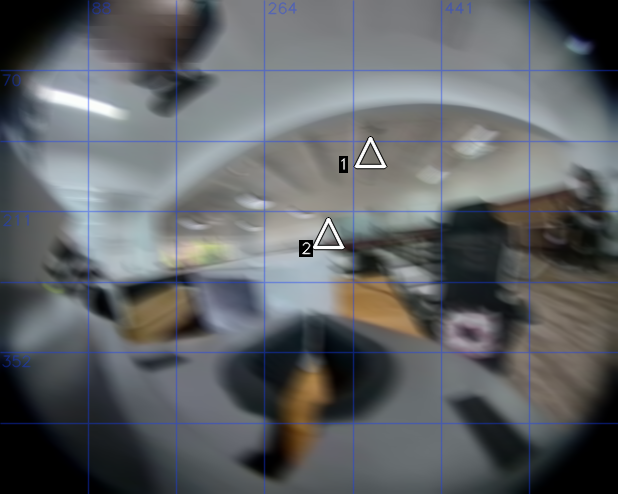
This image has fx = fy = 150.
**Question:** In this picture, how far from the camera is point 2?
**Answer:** Roughly 5.44 m

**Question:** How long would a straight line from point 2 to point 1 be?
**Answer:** Roughly 3.12 m

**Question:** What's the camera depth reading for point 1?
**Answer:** Roughly 3.63 m

